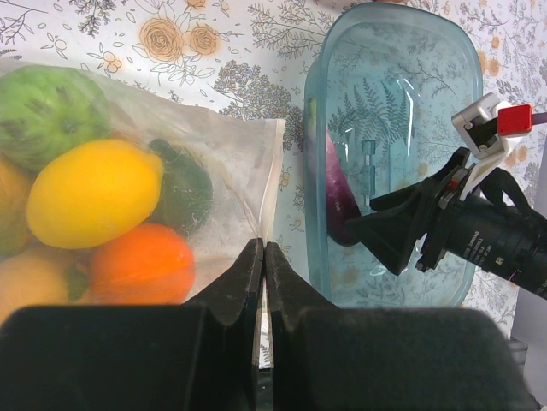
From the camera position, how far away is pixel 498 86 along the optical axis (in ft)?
1.84

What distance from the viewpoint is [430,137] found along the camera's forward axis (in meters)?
0.49

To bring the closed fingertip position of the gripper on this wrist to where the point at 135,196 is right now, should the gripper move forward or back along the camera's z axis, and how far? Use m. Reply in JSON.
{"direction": "forward", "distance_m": 0.081}

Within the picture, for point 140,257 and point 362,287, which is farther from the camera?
point 362,287

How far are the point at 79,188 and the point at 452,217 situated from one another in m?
0.28

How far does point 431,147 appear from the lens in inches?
19.63

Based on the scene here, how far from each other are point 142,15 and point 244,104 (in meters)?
0.12

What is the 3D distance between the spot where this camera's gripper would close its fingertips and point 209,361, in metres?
0.11

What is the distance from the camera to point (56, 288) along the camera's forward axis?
0.779 feet

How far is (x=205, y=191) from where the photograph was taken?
0.33 meters

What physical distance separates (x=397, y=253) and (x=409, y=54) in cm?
30.1

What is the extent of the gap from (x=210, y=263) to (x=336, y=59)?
283mm

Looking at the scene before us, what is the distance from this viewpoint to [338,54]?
0.41 m

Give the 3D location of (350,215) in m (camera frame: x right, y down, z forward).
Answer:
(0.096, 0.008, 0.384)

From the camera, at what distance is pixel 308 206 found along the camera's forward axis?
376mm

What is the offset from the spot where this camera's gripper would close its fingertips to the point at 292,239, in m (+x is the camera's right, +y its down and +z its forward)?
(0.032, 0.019, 0.253)

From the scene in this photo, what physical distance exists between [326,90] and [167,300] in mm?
234

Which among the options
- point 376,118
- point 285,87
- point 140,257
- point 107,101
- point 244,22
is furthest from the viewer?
point 376,118

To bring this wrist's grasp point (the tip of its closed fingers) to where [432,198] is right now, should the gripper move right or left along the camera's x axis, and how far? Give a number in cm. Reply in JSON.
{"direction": "right", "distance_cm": 13.3}

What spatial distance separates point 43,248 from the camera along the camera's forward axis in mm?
239

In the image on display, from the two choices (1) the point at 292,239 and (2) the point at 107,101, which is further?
(1) the point at 292,239

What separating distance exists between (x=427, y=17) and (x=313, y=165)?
0.20 meters

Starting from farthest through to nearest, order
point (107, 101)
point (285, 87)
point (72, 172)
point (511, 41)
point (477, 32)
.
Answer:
1. point (511, 41)
2. point (477, 32)
3. point (285, 87)
4. point (107, 101)
5. point (72, 172)

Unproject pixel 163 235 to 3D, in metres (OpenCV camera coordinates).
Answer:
(-0.082, 0.021, 0.268)

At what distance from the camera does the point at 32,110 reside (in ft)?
0.81

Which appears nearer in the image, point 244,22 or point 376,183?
point 244,22

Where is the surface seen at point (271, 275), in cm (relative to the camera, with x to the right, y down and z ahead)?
(0.1, 2.0, 10.2)
